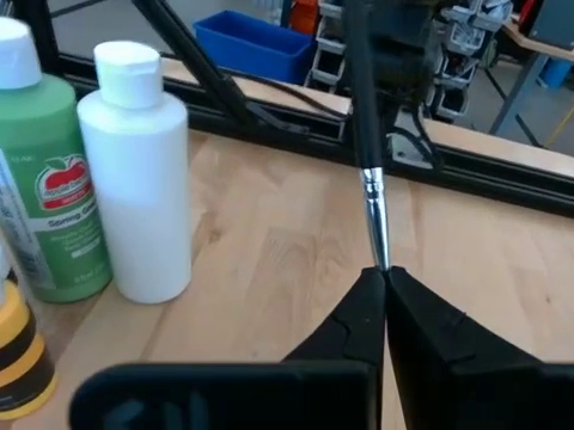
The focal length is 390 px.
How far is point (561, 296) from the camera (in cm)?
36.9
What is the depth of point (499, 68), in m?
3.526
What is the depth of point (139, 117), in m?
0.183
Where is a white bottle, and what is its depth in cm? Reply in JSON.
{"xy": [133, 117], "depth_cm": 18.2}
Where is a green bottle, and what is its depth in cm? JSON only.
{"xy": [19, 123], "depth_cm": 17.0}
